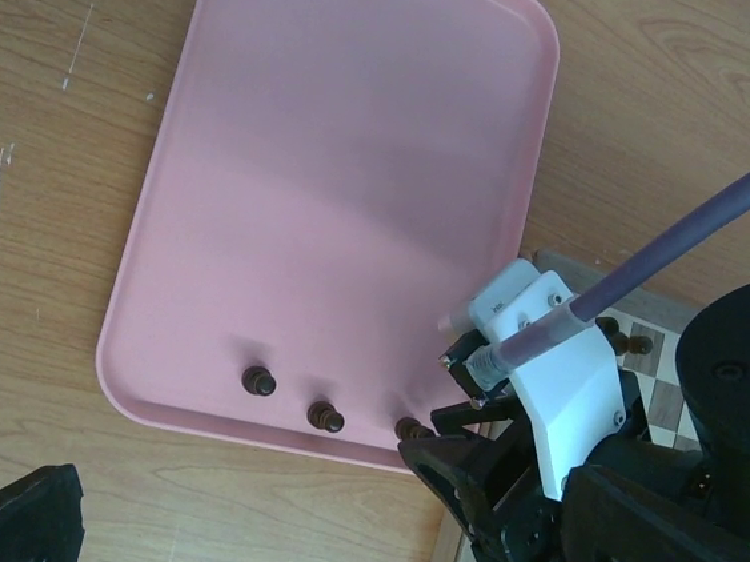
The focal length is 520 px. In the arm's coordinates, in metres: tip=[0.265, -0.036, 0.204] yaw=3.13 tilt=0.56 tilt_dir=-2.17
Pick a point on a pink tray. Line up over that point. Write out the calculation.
Pink tray: at (337, 188)
Where the gripper would land: (205, 383)
Error right in the image ≈ 0.074 m
Error up in the image ≈ 0.109 m
Image right, in the arm's axes = (cos(yaw), sin(yaw)) = (cos(3.13), sin(3.13)) = (-1.000, 0.012)
Image up, in the arm's axes = (-sin(yaw), cos(yaw)) = (-0.012, -1.000)
Move = error right · image right + error up · image up = 0.074 · (-1.000, 0.012) + 0.109 · (-0.012, -1.000) = (-0.075, -0.108) m
Target = tip + move = (0.265, -0.036) + (-0.075, -0.108) = (0.190, -0.144) m
Distance to move = √((-0.075)² + (-0.108)²) = 0.131 m
Lined up to begin with (within 0.02 m)? 0.131 ≥ 0.02, so no
